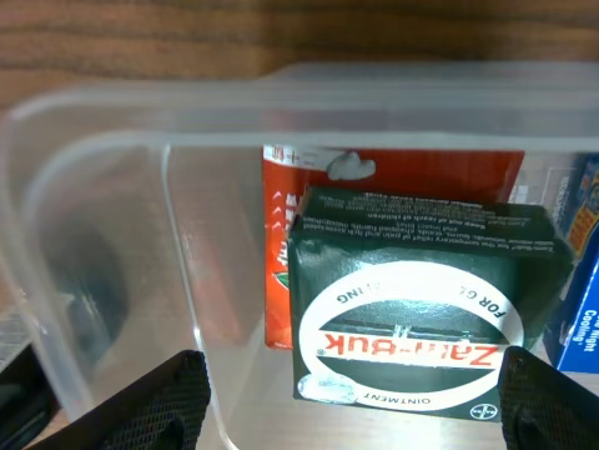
Q: Would you say the orange-red packet located at x=468, y=175 is less than 4 cm from the gripper's fingertips? Reply YES or NO.
A: NO.
Q: Would you say the container located at x=121, y=163 is less than 7.5 cm from the gripper's fingertips? Reply YES or NO.
A: NO.
Q: Would you say the green Zam-Buk box located at x=429, y=276 is less than 2 cm from the gripper's fingertips? Reply YES or NO.
A: NO.
